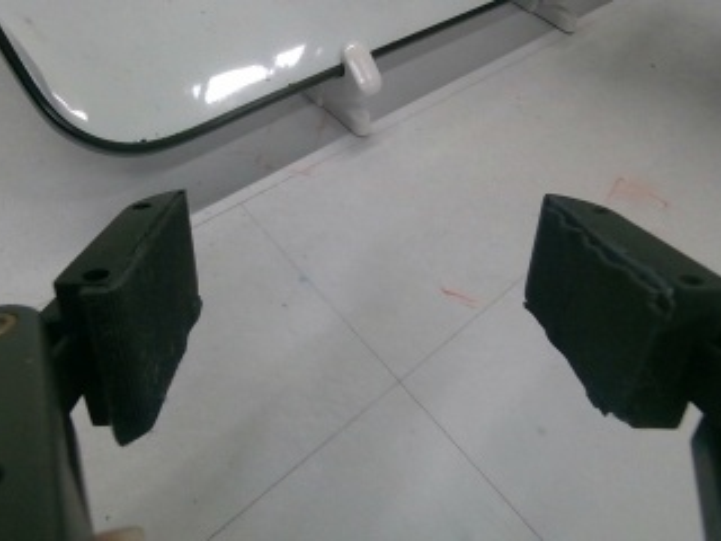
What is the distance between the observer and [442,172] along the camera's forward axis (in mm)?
220

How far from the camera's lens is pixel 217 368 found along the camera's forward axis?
6.06 inches

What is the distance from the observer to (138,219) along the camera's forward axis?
89 mm

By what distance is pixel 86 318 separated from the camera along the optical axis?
72mm

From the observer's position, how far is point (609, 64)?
29.1 centimetres

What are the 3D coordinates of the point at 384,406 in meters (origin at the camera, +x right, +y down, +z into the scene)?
(0.007, 0.043, 0.156)

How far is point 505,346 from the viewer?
17.6cm

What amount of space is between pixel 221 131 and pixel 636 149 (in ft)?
0.661

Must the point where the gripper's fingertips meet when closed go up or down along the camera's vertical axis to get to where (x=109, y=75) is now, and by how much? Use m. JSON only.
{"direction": "up", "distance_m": 0.058}

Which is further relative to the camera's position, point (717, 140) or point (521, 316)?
point (717, 140)

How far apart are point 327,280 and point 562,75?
193mm

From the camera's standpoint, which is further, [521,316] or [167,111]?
[521,316]

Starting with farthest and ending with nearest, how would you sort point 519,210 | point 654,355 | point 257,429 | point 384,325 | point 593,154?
1. point 593,154
2. point 519,210
3. point 384,325
4. point 257,429
5. point 654,355

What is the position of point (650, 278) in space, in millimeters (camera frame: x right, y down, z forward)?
(45, 1, 78)

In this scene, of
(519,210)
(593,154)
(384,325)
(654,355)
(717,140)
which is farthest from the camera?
(717,140)

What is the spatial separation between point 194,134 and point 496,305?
125 mm

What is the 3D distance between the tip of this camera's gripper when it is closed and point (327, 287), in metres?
0.071

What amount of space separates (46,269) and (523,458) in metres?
0.170

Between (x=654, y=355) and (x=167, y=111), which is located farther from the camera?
(x=167, y=111)

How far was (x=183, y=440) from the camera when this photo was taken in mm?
140

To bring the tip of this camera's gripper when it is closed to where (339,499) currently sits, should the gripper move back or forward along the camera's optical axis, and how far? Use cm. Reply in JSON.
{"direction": "forward", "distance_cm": 3.1}

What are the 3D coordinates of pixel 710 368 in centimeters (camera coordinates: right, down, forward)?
(5.3, 1.5, 7.7)

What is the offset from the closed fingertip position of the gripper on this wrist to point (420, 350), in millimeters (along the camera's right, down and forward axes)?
(21, 32, 61)

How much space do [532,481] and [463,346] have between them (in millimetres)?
47

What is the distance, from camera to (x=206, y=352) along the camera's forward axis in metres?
0.156

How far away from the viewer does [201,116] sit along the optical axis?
169 mm

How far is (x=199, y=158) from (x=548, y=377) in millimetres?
160
